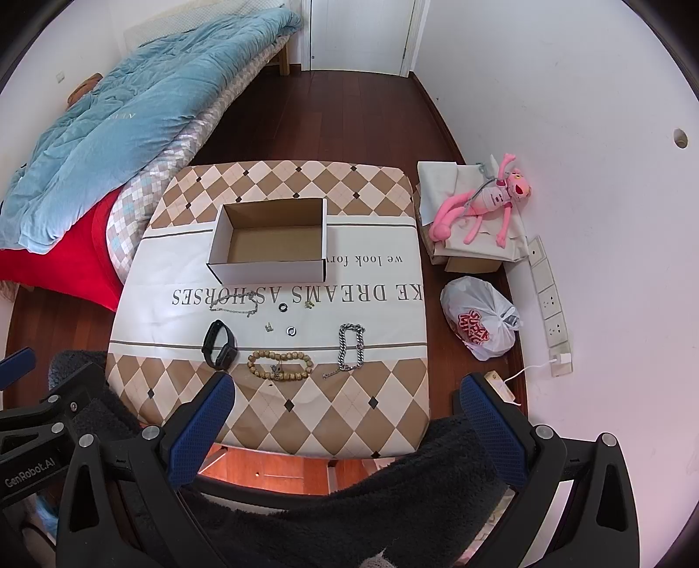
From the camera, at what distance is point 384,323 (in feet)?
1.365

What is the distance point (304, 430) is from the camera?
1.132 ft

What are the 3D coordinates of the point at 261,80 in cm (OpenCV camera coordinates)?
(-70.7, -178.8, 160.3)

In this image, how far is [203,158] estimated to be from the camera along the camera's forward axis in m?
1.164

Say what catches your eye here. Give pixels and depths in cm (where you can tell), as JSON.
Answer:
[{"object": "thin silver chain", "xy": [233, 308]}, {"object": "white plastic bag", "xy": [478, 323], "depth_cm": 71.0}, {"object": "power strip", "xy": [548, 301], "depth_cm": 66.1}, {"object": "thick silver chain bracelet", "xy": [350, 346]}, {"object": "wooden bead bracelet", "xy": [280, 366]}, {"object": "black wristband", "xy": [219, 344], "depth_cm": 38.3}]

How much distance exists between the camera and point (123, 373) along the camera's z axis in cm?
34.1

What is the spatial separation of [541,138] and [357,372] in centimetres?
89.5

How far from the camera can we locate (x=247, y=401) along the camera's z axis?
13.95 inches

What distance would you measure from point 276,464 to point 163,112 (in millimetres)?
1045

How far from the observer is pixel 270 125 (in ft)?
4.246

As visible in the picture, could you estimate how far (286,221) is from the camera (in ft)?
1.516

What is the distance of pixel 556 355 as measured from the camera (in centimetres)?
56.3

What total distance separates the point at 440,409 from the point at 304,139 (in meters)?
1.388

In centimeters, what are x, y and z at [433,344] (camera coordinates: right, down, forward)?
(29.0, 15.6, 86.0)

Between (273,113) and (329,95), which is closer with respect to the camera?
(273,113)

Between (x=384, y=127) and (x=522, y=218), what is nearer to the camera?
(x=522, y=218)

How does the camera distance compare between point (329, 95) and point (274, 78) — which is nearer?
point (329, 95)

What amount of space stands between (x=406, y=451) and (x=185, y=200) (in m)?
0.645
